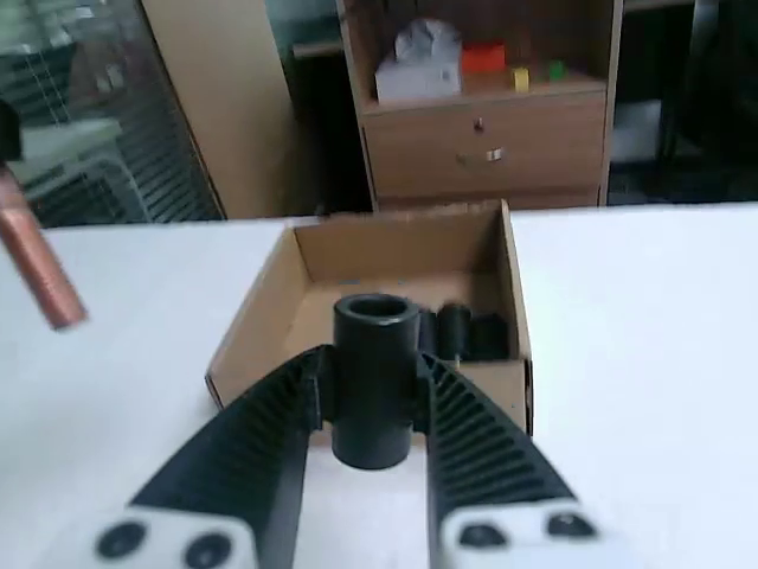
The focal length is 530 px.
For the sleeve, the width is 1.9cm.
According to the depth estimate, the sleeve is 12.3cm from the camera.
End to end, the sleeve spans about 4.3cm.
